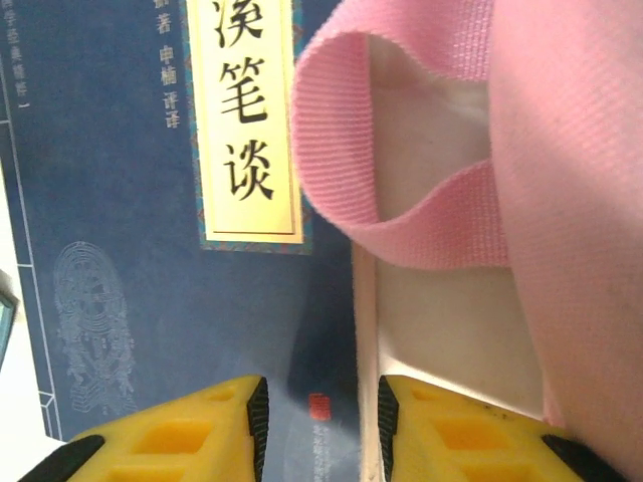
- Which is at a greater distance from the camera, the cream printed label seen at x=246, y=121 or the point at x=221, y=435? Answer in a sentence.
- Of the two, the cream printed label seen at x=246, y=121 and the point at x=221, y=435, the farther is the cream printed label seen at x=246, y=121.
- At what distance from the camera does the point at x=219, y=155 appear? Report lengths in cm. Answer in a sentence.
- Relative to the camera, the point at x=219, y=155 sits at a depth of 10.8 centimeters.
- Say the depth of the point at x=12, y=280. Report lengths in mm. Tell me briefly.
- The point at x=12, y=280 is at a depth of 156 millimeters.
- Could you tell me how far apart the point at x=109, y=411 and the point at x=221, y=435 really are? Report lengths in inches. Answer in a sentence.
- The point at x=221, y=435 lies at a distance from the point at x=109, y=411 of about 3.8 inches.
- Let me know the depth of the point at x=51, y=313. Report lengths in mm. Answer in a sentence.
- Seen from the camera, the point at x=51, y=313 lies at a depth of 142 millimeters.
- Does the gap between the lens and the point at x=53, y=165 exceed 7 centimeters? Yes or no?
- Yes
